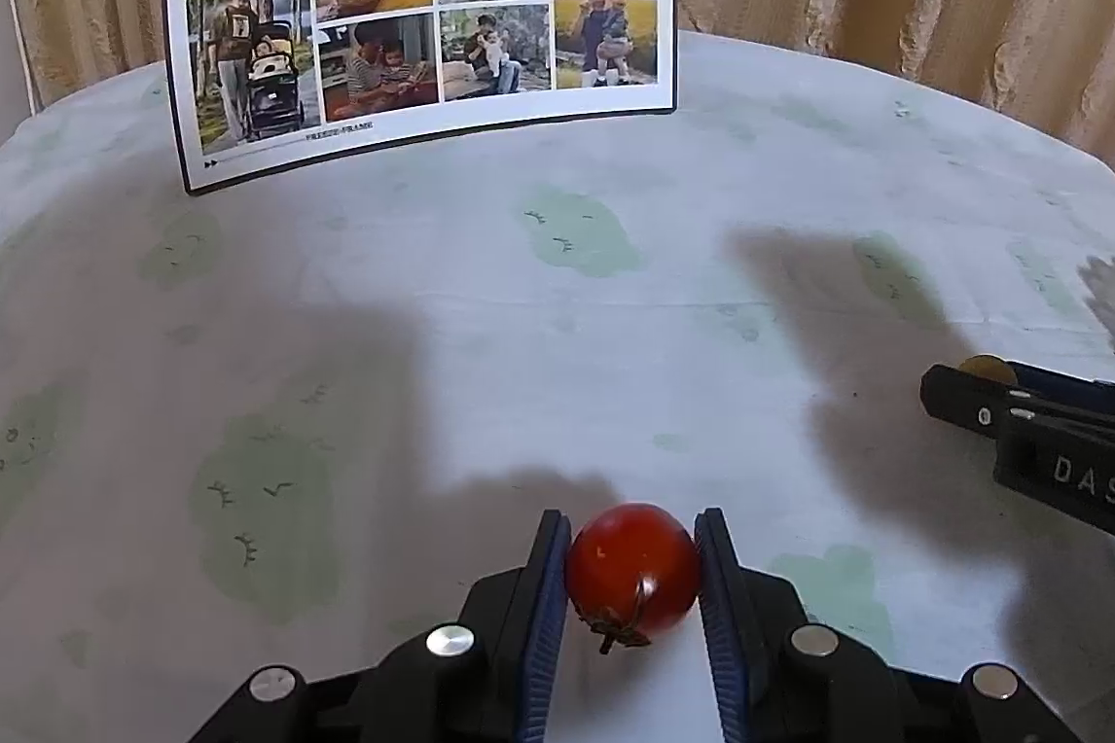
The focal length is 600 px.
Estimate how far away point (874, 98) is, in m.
0.432
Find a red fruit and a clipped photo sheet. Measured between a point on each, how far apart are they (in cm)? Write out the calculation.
Red fruit: at (629, 573), depth ≈ 10.2 cm
Clipped photo sheet: at (408, 16), depth ≈ 25.4 cm
Difference in the image plane ≈ 24.9 cm
Depth difference = 25.4 − 10.2 = 15.2 cm
Total distance = √(difference in the image plane² + depth difference²) = √(24.9² + 15.2²) = 29.2 cm
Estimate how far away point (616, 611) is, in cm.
10.1
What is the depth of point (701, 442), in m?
0.182
